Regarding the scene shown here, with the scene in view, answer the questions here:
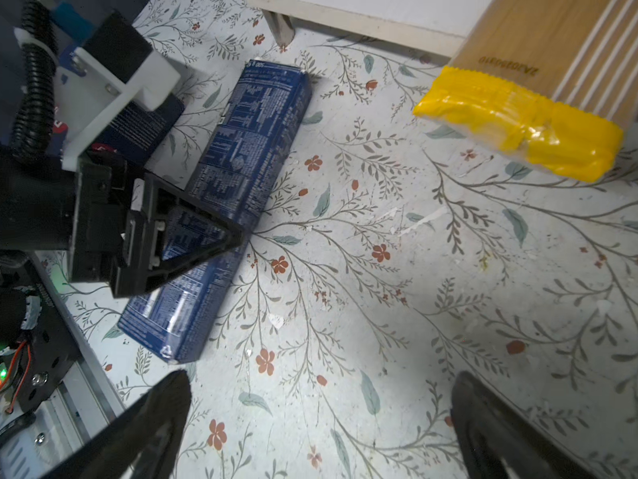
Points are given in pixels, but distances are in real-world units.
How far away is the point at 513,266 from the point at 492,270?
0.045 ft

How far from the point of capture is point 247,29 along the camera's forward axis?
0.349 metres

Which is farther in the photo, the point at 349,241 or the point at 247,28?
the point at 247,28

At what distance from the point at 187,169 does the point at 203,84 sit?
0.116 meters

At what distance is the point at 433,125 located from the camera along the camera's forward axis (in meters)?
0.231

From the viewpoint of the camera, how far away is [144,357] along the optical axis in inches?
9.98

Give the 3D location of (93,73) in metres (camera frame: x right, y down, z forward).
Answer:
(-0.133, -0.091, 0.158)

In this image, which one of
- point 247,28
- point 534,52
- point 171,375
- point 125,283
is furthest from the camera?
point 247,28

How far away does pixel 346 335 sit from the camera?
8.04 inches

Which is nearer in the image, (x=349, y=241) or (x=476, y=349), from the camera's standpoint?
(x=476, y=349)

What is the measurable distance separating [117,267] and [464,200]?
0.235 meters

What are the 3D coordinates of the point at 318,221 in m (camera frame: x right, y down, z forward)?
(0.000, -0.015, 0.239)

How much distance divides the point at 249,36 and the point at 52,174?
0.949 ft

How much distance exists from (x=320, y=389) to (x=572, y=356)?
161 mm

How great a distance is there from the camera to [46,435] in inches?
10.24

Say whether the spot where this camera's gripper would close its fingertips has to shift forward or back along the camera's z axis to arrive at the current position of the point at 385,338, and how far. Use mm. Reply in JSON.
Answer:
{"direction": "forward", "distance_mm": 100}

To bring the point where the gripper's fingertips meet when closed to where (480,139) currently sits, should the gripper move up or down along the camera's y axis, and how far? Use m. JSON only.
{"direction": "up", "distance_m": 0.100}

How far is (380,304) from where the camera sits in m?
0.203

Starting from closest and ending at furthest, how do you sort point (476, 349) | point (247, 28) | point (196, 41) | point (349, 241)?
point (476, 349) < point (349, 241) < point (247, 28) < point (196, 41)

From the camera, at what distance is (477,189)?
205mm

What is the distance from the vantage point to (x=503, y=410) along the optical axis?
2.87 inches

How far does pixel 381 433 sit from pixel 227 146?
25.3 cm

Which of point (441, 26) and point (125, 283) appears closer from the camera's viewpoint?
point (125, 283)

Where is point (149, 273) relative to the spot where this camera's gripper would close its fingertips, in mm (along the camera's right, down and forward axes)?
(-103, -31, 65)

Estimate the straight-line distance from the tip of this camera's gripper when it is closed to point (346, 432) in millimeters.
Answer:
118

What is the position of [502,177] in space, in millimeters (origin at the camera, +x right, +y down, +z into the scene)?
(140, -44, 202)

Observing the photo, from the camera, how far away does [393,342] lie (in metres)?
0.193
